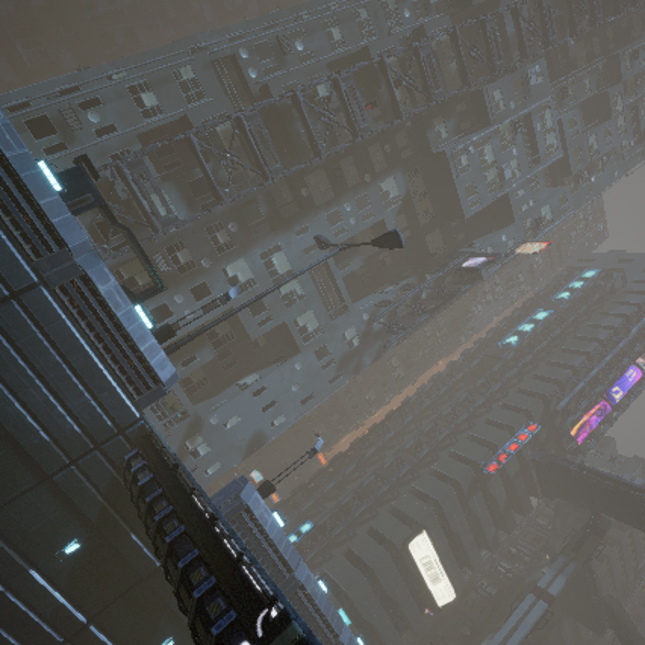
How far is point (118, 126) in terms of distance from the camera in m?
31.7

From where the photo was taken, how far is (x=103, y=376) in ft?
62.4

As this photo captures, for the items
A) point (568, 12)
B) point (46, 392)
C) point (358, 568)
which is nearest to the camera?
point (46, 392)

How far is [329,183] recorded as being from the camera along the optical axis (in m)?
38.9

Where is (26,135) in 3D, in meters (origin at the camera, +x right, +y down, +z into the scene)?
(-15.96, -10.05, 29.57)

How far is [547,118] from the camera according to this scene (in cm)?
4604

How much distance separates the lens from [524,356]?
201ft

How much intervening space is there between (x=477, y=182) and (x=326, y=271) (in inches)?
618

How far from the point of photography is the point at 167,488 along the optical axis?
52.3ft

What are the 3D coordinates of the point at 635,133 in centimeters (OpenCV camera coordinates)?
(4011, -2393, 5995)

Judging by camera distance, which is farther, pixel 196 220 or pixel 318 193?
pixel 318 193

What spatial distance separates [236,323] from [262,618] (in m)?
29.3

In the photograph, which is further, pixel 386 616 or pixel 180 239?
pixel 386 616

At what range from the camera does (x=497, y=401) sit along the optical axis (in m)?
54.4

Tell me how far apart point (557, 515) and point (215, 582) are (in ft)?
173

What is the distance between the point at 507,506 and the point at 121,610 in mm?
42815

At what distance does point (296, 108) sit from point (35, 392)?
25115mm

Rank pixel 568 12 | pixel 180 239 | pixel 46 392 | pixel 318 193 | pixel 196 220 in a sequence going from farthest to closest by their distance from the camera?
1. pixel 568 12
2. pixel 318 193
3. pixel 180 239
4. pixel 196 220
5. pixel 46 392

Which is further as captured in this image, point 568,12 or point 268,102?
point 568,12

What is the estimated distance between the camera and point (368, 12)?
128 feet

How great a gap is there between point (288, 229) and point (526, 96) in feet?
85.2

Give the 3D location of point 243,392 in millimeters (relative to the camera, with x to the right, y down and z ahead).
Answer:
(-5785, 5459, 37068)

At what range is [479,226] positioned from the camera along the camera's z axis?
47.2 m
